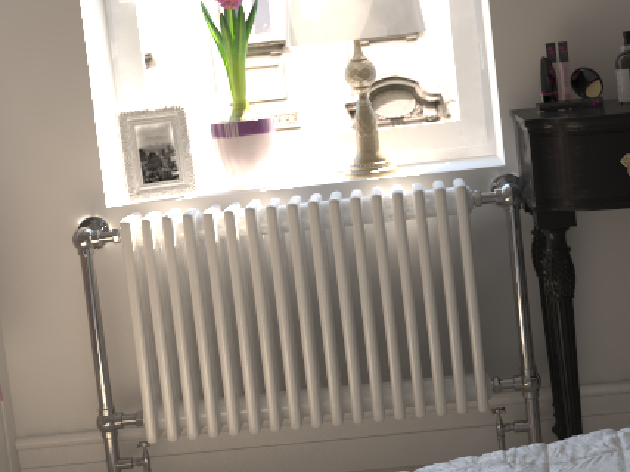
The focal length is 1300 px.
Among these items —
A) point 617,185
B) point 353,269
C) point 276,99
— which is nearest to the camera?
point 617,185

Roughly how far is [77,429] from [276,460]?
490mm

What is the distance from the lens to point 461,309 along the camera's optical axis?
3095mm

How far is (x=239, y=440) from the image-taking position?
3.17 m

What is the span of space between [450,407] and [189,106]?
997 mm

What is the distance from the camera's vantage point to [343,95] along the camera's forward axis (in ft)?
10.8

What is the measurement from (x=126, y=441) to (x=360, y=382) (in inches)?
23.9

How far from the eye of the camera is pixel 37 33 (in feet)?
10.0

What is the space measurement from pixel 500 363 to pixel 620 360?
0.92 ft

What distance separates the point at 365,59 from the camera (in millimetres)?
3088

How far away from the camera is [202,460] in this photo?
125 inches

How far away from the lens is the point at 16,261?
3144mm

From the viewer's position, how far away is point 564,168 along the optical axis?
265 centimetres

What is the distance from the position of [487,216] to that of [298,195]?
447mm

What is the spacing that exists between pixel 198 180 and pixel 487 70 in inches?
31.2

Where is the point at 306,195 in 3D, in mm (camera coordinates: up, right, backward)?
(97, -21, -3074)

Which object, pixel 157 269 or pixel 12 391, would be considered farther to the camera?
pixel 12 391

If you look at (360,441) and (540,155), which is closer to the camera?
(540,155)

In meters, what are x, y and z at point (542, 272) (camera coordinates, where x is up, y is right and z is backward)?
(-0.08, 0.52, -3.00)

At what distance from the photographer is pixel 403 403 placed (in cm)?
298

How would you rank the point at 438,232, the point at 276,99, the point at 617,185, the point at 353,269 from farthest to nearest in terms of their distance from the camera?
the point at 276,99 → the point at 353,269 → the point at 438,232 → the point at 617,185

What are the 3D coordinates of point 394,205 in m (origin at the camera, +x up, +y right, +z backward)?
(0.07, 0.18, -2.90)
